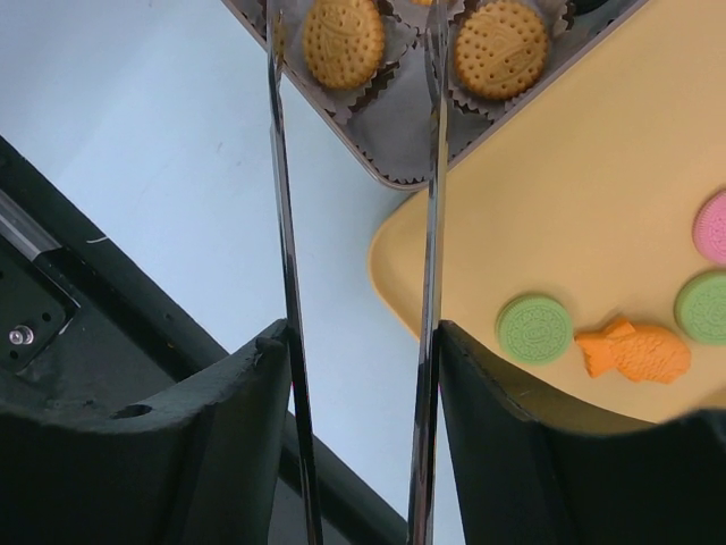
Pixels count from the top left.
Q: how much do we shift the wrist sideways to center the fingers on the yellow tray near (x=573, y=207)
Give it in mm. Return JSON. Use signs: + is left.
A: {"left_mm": -121}
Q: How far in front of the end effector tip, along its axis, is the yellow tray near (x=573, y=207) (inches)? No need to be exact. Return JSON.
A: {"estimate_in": 4}
